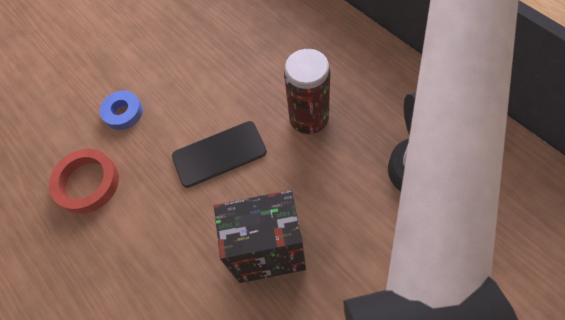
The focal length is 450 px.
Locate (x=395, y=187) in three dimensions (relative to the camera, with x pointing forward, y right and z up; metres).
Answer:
(0.720, 0.179, -0.044)

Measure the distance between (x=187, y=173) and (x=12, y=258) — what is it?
0.303 meters

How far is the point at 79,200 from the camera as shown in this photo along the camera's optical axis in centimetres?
73.0

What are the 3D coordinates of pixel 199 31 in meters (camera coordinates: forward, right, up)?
(0.897, -0.165, 0.254)

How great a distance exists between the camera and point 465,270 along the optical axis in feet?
0.767

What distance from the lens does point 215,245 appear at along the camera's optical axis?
0.705 m

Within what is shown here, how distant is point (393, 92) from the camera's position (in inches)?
31.59

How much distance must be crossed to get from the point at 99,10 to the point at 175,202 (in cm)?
47.6

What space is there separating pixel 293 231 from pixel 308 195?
0.603 ft

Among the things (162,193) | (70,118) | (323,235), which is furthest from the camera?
(70,118)

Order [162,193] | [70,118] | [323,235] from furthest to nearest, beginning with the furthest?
1. [70,118]
2. [162,193]
3. [323,235]

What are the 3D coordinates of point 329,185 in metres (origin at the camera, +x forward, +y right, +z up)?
(0.734, 0.076, -0.041)

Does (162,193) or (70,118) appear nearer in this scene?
(162,193)

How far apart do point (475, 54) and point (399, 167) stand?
44.9 cm

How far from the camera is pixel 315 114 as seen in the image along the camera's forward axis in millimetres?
717

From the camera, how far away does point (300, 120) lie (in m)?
0.737

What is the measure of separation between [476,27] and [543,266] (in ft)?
1.709

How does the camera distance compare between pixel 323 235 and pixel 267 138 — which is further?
pixel 267 138

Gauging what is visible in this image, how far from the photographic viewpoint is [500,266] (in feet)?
2.166

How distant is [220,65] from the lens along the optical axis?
0.856 m

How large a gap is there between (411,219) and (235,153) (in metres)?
0.534

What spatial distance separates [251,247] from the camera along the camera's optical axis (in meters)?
0.546
